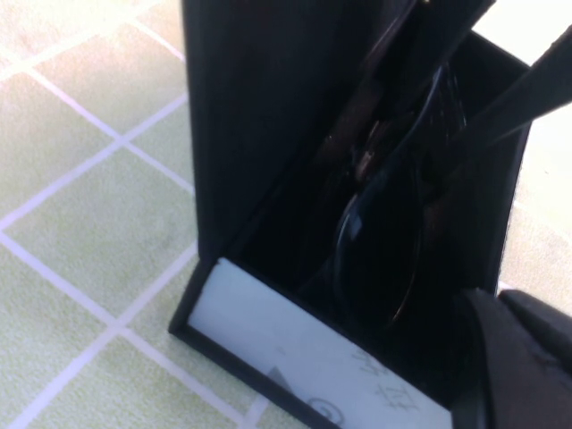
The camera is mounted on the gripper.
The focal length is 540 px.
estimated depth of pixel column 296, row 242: 16 cm.
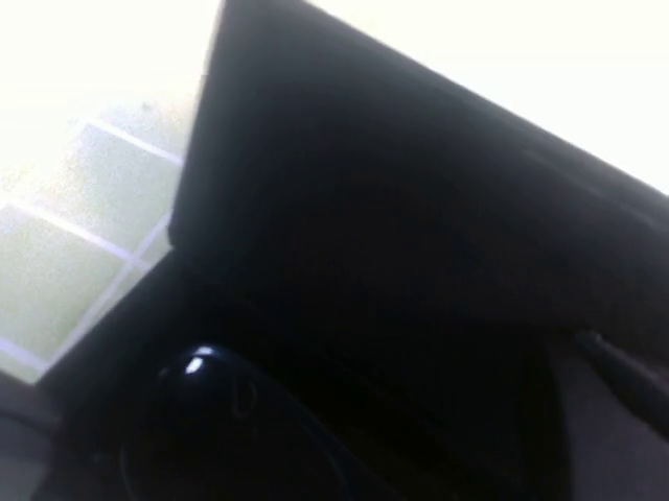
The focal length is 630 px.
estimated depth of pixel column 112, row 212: 20 cm.
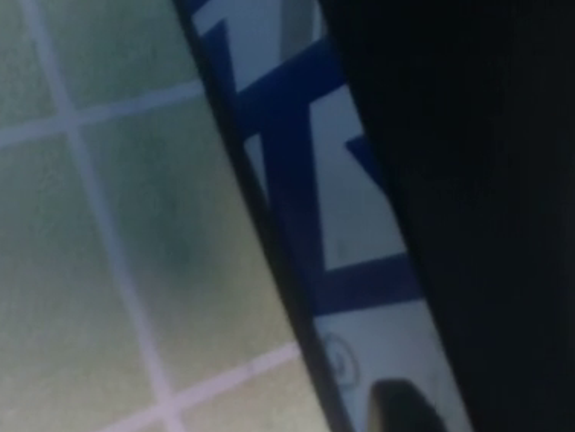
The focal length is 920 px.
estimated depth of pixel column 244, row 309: 15 cm.
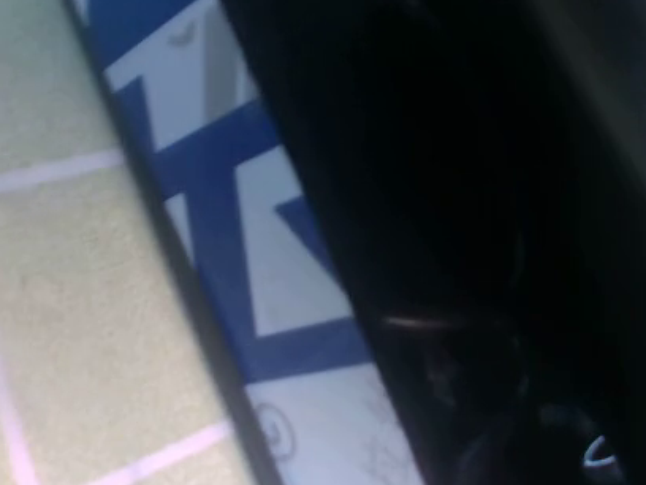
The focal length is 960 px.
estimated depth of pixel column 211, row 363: 16 cm.
